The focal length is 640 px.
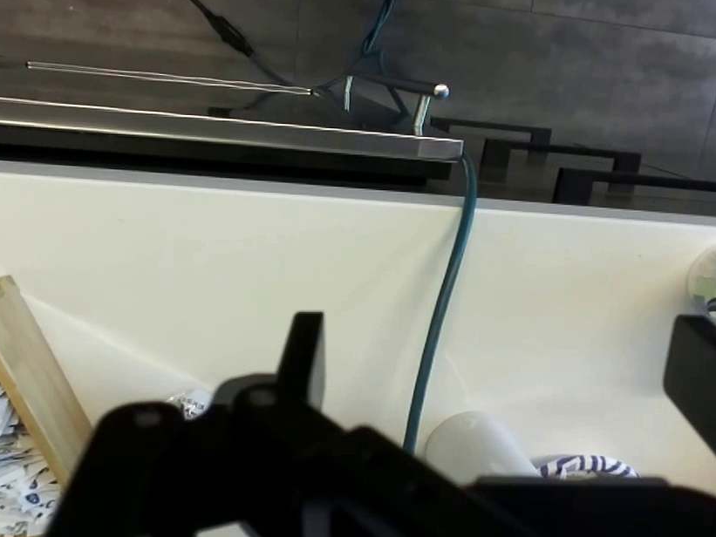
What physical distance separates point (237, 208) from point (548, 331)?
0.26 m

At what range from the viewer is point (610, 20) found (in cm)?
128.1

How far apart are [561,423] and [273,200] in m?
0.31

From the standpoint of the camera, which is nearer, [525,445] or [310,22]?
[525,445]

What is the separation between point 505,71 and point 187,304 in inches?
39.99

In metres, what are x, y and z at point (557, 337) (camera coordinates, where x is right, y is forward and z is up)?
(0.162, 0.516, -0.056)

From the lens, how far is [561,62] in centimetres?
129.5

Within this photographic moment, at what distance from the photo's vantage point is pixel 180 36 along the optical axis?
1.19 metres

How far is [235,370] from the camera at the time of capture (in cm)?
48.8

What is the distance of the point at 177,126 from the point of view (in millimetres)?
472

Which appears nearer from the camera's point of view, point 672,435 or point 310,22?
point 672,435

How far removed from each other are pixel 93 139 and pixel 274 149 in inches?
5.04

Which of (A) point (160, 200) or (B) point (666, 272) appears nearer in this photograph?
(A) point (160, 200)

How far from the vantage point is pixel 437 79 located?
1.27 metres

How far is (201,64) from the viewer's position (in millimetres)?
1211

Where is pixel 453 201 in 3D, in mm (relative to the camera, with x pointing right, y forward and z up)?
(72, 480, 50)

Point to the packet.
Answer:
[190, 402]

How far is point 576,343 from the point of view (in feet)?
1.71
